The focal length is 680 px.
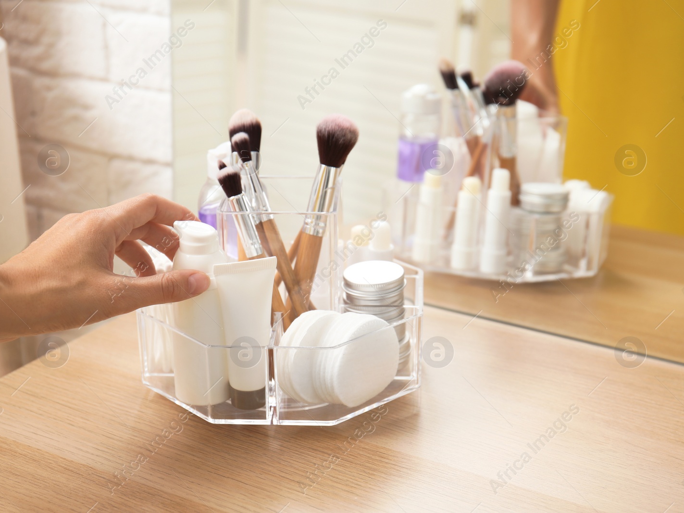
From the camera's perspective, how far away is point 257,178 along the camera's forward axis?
0.51 m

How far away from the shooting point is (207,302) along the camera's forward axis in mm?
465

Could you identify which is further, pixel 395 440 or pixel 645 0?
pixel 645 0

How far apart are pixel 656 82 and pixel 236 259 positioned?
474mm

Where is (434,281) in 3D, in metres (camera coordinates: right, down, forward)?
(0.10, 0.03, 0.75)

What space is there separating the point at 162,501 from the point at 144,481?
0.08 ft

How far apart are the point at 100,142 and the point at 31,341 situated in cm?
31

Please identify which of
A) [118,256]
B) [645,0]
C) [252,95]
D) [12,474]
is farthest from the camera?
[252,95]

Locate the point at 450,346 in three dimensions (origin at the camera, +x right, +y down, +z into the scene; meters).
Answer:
(0.10, 0.08, 0.62)

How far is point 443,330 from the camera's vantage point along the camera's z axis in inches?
25.6

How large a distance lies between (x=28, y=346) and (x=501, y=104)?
28.7 inches

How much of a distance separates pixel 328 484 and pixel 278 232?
181mm

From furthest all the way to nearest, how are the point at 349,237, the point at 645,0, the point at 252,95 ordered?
the point at 252,95 → the point at 349,237 → the point at 645,0

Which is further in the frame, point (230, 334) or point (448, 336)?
point (448, 336)

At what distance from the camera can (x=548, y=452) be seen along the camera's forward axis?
477 millimetres

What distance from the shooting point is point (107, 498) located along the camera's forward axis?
42cm

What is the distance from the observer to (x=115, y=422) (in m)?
0.50

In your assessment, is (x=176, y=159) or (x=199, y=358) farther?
(x=176, y=159)

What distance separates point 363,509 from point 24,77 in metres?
0.93

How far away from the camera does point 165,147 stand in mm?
994

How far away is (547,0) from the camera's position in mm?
731

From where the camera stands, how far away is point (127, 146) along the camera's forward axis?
40.3 inches

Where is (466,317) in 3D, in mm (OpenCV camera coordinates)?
(125, 61, 684)
